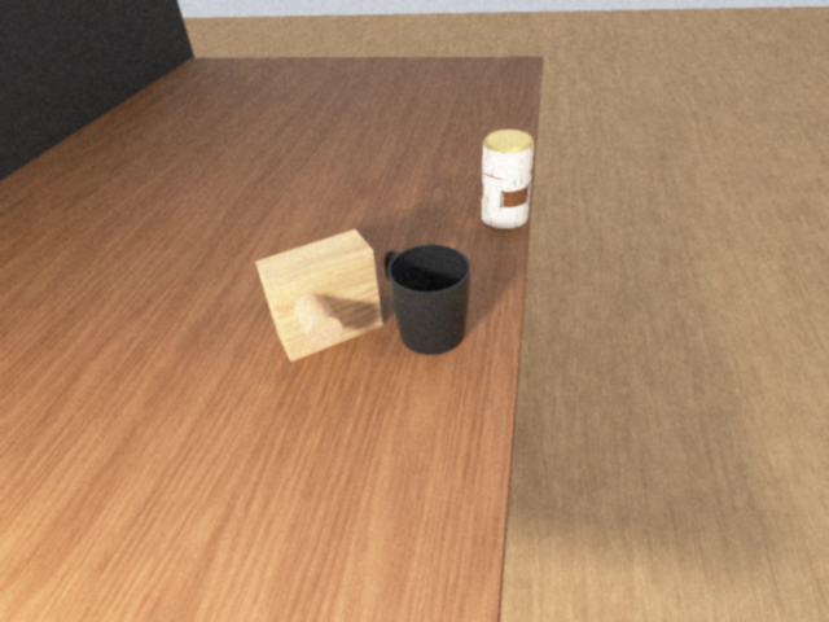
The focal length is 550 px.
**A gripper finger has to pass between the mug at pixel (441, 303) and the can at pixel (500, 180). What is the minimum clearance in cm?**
18.3

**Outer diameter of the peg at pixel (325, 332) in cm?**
3.6

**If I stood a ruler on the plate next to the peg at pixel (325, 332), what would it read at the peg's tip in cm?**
4.5

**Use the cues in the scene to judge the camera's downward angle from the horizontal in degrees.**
41

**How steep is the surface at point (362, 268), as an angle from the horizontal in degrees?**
90

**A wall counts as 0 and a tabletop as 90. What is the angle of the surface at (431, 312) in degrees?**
2

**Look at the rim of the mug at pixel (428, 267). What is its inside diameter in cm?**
8.1

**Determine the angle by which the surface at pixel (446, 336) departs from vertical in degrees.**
5

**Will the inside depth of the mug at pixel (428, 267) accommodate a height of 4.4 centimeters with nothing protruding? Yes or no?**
yes

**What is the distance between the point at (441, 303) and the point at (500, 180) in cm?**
25.9

